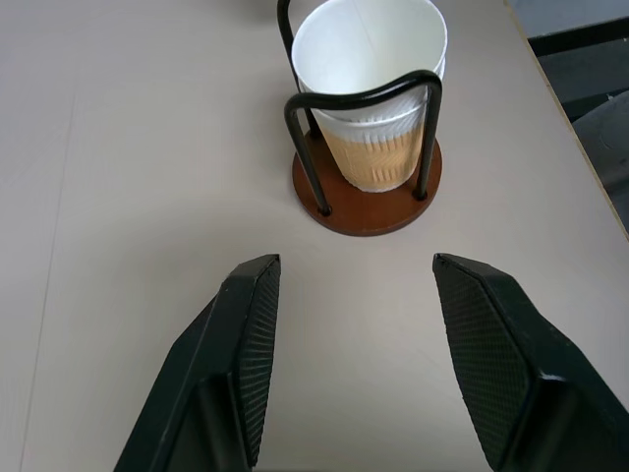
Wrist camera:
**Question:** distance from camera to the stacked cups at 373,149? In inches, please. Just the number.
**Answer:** 7.9

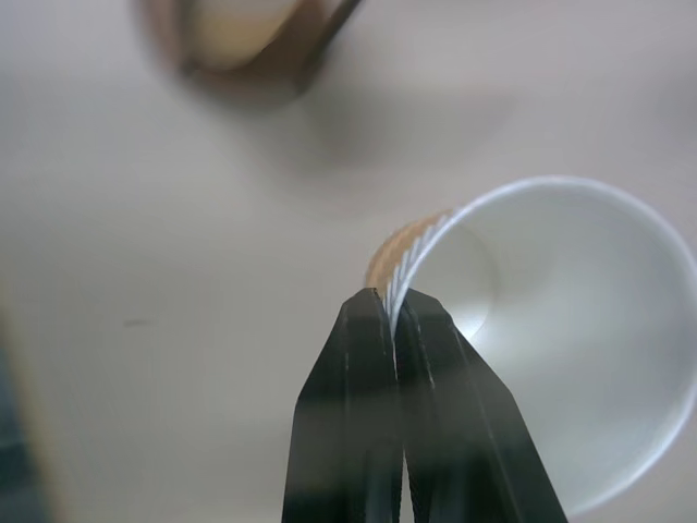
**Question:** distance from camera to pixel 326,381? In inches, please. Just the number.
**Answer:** 2.6

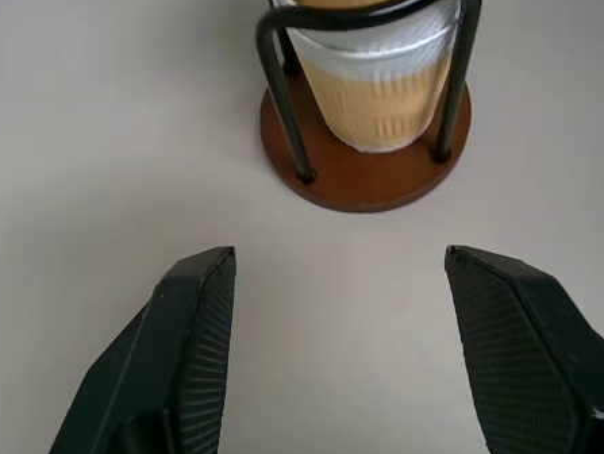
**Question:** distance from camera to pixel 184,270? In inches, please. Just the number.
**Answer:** 3.3

